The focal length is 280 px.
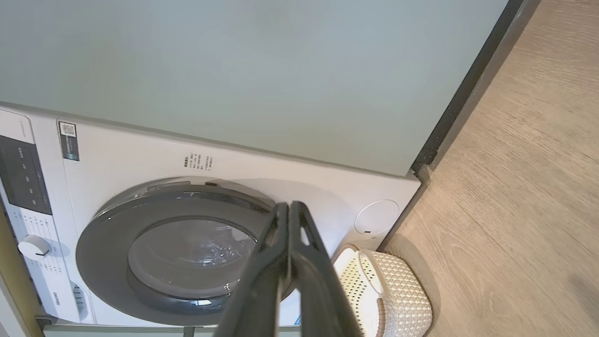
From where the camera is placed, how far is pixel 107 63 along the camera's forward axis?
0.352 meters

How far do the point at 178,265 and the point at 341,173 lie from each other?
438mm

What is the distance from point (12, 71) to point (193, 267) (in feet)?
1.617

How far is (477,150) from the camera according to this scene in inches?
20.43

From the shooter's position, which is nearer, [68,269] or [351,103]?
[351,103]

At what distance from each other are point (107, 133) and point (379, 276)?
20.88 inches

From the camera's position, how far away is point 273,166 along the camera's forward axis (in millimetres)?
490

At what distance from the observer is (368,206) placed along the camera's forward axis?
596 millimetres

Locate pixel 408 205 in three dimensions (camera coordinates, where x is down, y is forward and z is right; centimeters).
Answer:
(8.8, 65.0, 25.9)

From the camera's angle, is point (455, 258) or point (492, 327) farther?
point (455, 258)

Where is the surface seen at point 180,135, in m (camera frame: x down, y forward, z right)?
(-0.053, 0.430, -0.191)

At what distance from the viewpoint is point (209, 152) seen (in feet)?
1.479

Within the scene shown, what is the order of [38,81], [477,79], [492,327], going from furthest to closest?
[477,79]
[492,327]
[38,81]

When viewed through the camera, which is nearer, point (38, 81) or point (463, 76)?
point (38, 81)

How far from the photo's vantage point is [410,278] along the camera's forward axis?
0.569 metres

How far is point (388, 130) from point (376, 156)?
5.5cm

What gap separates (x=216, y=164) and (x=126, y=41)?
0.217 meters

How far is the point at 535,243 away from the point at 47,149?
29.42 inches

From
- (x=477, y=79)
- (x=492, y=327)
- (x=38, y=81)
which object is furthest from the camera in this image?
(x=477, y=79)

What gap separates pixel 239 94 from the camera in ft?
1.350

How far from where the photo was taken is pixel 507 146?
46.7cm

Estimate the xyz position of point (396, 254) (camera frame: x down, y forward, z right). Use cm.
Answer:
(21.0, 65.7, 23.4)

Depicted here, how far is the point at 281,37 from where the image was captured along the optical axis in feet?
1.254
